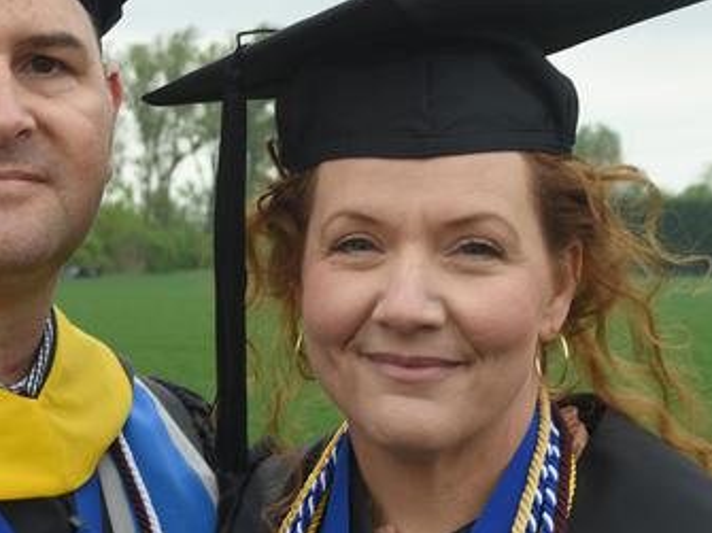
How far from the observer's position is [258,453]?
2.90 meters

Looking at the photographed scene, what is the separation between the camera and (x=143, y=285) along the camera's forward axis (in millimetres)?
51588

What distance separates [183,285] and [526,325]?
1956 inches

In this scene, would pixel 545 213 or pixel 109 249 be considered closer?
pixel 545 213

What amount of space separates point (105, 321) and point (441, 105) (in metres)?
27.9

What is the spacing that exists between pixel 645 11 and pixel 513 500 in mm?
788

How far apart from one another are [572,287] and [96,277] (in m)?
60.1

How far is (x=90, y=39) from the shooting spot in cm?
236

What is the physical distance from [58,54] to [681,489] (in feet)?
3.62

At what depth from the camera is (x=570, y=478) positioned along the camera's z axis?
233cm

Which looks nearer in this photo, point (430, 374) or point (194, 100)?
point (430, 374)

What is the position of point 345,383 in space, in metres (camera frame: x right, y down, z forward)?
(-0.02, 0.17, 2.28)

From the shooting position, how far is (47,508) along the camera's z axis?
230 centimetres

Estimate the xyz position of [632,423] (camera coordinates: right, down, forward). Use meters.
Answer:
(0.43, 0.25, 2.50)

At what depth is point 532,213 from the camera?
2.33 metres

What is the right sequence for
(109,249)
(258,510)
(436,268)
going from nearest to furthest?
1. (436,268)
2. (258,510)
3. (109,249)

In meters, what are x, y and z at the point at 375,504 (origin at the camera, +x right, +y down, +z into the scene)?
(0.03, 0.38, 2.46)

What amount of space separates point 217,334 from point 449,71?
0.73 meters

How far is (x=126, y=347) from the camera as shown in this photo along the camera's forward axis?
2336cm

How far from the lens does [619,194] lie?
2611 mm

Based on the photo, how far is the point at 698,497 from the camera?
223 centimetres

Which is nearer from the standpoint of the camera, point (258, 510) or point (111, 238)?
point (258, 510)

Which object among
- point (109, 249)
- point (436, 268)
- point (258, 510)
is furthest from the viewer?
point (109, 249)
